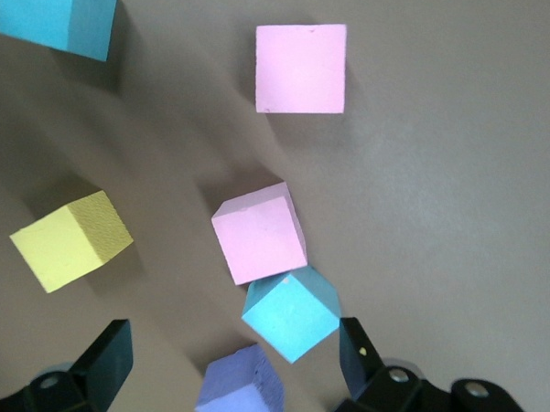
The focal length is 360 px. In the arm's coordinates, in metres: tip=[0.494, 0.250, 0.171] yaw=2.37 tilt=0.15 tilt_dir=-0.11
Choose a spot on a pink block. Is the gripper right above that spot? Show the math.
Pink block: at (260, 233)
Going straight down, the gripper lands at: (260, 240)
Offset right in the picture ~ 0.000 m
Offset up in the picture ~ 0.006 m
Picture right, in the arm's axes = (cos(yaw), sin(yaw)) = (cos(2.37), sin(2.37)) = (-0.717, 0.697)
Picture up, in the arm's axes = (-sin(yaw), cos(yaw)) = (-0.697, -0.717)
Move = offset right * picture right + offset up * picture up = 0.000 * (-0.717, 0.697) + 0.006 * (-0.697, -0.717) = (-0.004, -0.004) m
Target = tip + move = (0.494, 0.250) + (-0.004, -0.004) = (0.490, 0.246) m
Length of the move = sqrt((-0.004)**2 + (-0.004)**2) = 0.006 m
Lined up (within 0.02 m)? 0.006 < 0.02, so yes
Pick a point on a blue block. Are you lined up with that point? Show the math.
Blue block: at (289, 313)
Going straight down, the gripper lands at: (260, 240)
Offset right in the picture ~ 0.022 m
Offset up in the picture ~ -0.063 m
Picture right, in the arm's axes = (cos(yaw), sin(yaw)) = (cos(2.37), sin(2.37)) = (-0.717, 0.697)
Picture up, in the arm's axes = (-sin(yaw), cos(yaw)) = (-0.697, -0.717)
Move = offset right * picture right + offset up * picture up = 0.022 * (-0.717, 0.697) + (-0.063) * (-0.697, -0.717) = (0.028, 0.061) m
Target = tip + move = (0.494, 0.250) + (0.028, 0.061) = (0.522, 0.311) m
Length of the move = sqrt(0.028**2 + 0.061**2) = 0.067 m
Lined up (within 0.02 m)? 0.067 >= 0.02, so no
